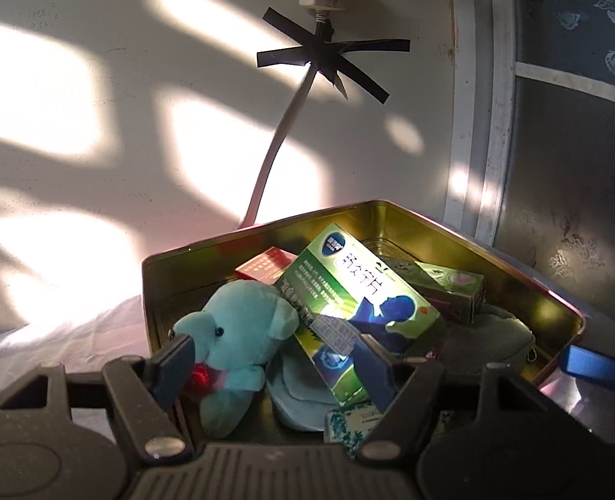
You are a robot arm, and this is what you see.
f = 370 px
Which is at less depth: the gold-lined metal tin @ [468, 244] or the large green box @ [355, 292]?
the large green box

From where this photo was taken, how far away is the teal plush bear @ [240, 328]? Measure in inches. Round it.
roughly 9 inches

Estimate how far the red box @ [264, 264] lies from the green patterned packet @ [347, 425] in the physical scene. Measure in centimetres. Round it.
roughly 21 centimetres

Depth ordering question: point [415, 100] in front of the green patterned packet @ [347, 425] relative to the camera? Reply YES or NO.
NO

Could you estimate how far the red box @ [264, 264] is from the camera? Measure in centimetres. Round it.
roughly 37 centimetres

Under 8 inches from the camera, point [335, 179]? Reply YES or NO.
NO

